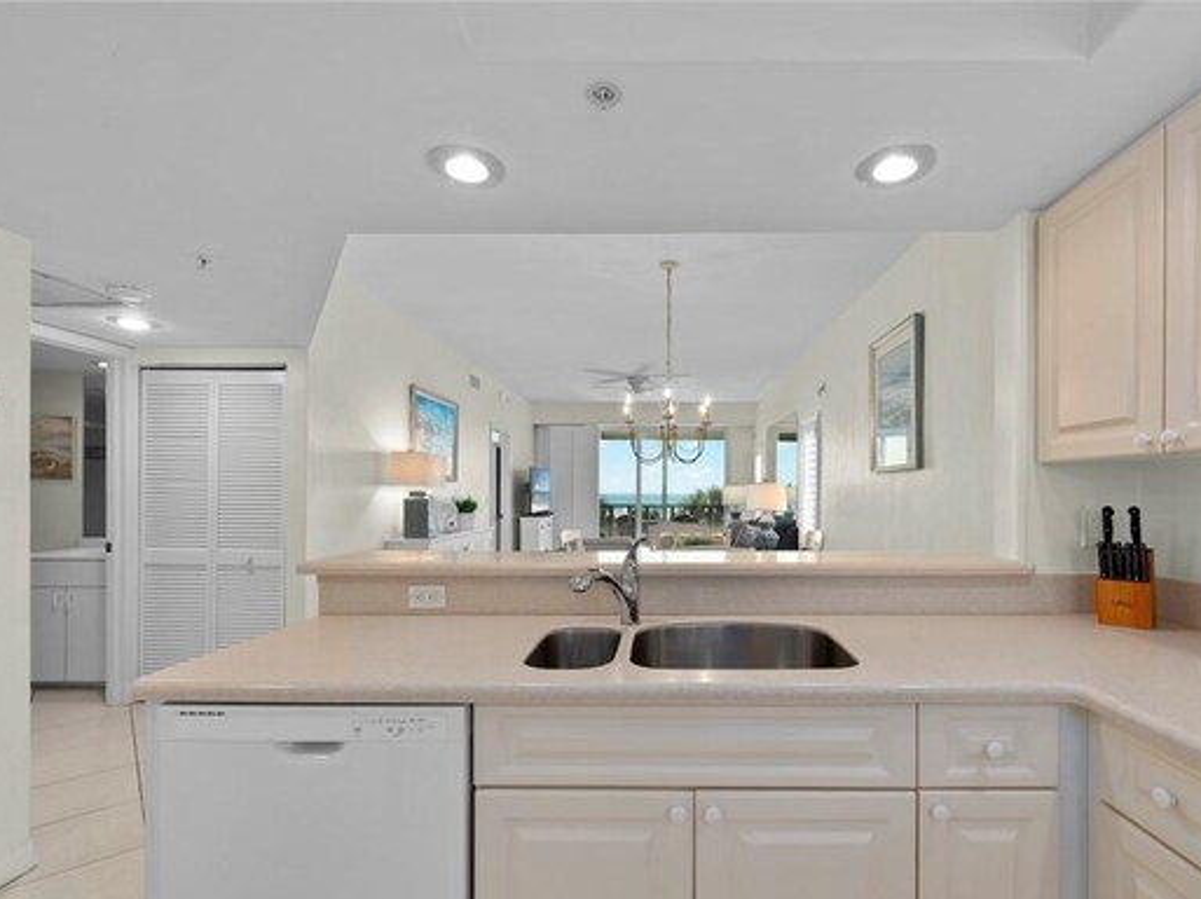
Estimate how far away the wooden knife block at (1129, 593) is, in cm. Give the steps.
Edges: (1143, 547), (1143, 630)
Actual span ~ 22.1 cm
Span in pixels = 630 - 547 = 83 px
Focal length ~ 630 px
Depth = focal length * actual span / span in pixels = 630 * 22.1 / 83 = 167.7 cm
